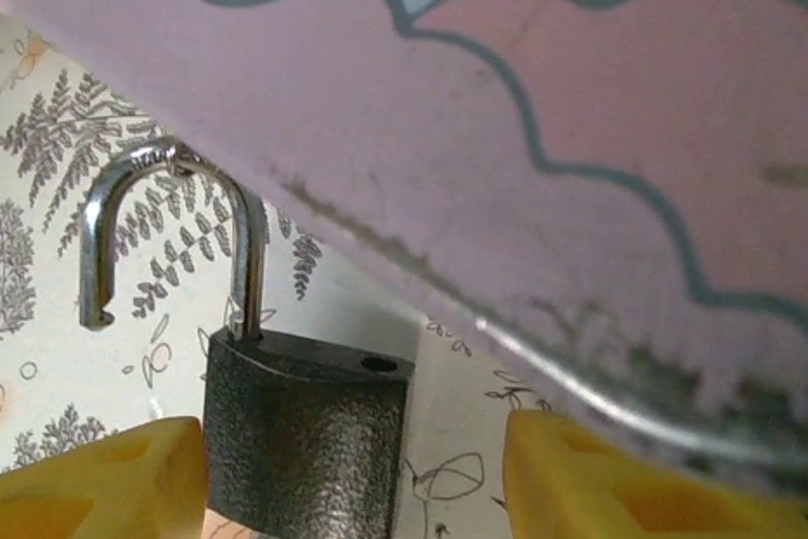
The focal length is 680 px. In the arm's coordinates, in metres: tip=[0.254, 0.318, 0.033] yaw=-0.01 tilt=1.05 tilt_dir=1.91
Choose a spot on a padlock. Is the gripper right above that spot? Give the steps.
Padlock: pixel (302, 413)
Spot straight below the gripper: (365, 451)
Gap right in the picture ≈ -0.006 m
Gap up in the picture ≈ 0.005 m
Picture right, in the arm's axes = (cos(yaw), sin(yaw)) = (cos(-0.01), sin(-0.01)) = (1.000, -0.010)
Picture up, in the arm's axes = (-sin(yaw), cos(yaw)) = (0.010, 1.000)
Move = gap right * picture right + gap up * picture up = -0.006 * (1.000, -0.010) + 0.005 * (0.010, 1.000) = (-0.006, 0.005) m
New position = tip + move = (0.254, 0.318) + (-0.006, 0.005) = (0.248, 0.323) m
Length of the move = sqrt((-0.006)^2 + 0.005^2) = 0.008 m
Lined up (within 0.02 m)? 0.008 < 0.02, so yes
